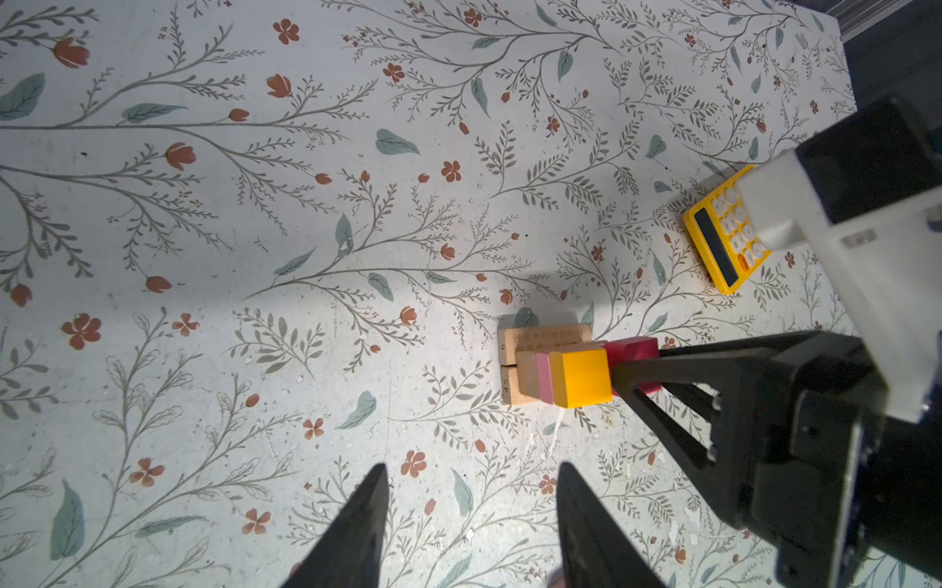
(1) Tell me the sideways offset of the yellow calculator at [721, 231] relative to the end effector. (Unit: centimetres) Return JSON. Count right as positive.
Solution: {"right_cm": 25}
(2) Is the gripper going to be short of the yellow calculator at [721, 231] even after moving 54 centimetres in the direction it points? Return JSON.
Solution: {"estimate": false}
